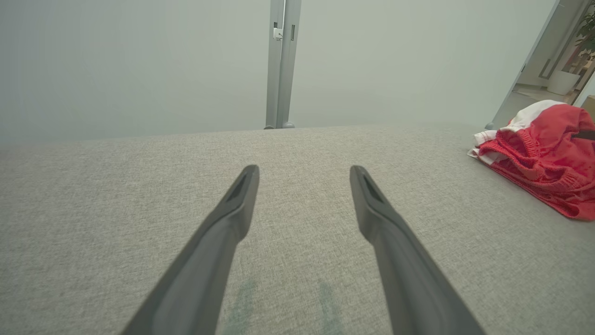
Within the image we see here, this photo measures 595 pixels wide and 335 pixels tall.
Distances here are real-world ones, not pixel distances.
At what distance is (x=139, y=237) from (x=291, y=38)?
0.517 meters

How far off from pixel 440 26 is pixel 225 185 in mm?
813

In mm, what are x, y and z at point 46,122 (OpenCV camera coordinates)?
(-493, -75, 420)

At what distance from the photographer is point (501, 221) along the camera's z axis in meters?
0.216

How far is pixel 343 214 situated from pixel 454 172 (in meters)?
0.186

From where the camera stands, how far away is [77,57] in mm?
393

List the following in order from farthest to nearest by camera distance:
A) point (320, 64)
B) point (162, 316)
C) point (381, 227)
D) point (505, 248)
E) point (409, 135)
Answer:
point (320, 64) → point (409, 135) → point (505, 248) → point (381, 227) → point (162, 316)

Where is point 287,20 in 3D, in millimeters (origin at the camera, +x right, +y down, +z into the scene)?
(-21, -317, 506)

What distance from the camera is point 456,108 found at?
34.72 inches

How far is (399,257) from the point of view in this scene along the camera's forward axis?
68 mm

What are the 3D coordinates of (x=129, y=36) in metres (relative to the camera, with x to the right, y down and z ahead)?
(-0.312, -0.232, 0.409)

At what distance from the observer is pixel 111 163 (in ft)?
0.698

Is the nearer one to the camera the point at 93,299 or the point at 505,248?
the point at 93,299

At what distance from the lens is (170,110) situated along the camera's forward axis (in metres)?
0.500

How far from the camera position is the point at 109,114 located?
457 mm

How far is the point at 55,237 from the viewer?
0.140 meters

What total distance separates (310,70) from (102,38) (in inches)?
17.11

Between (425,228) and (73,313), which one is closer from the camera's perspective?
(73,313)

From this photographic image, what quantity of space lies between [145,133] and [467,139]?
2.138 ft

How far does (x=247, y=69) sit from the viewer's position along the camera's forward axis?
0.520m

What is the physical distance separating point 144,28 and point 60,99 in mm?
214

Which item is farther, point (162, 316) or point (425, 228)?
point (425, 228)

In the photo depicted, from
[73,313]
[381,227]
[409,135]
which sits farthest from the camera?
[409,135]
